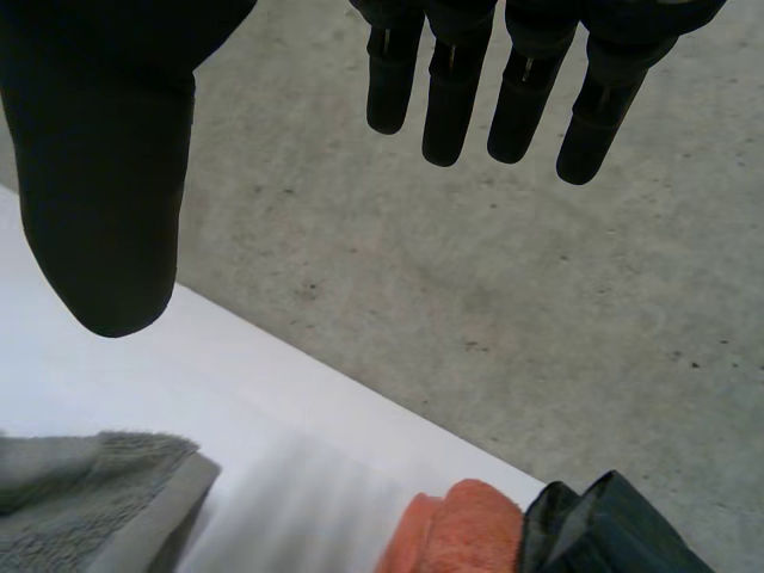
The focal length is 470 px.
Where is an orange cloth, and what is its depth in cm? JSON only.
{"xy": [468, 531], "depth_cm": 27.2}
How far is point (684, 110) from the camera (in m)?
0.499
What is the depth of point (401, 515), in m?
0.358
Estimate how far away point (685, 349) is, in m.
0.527
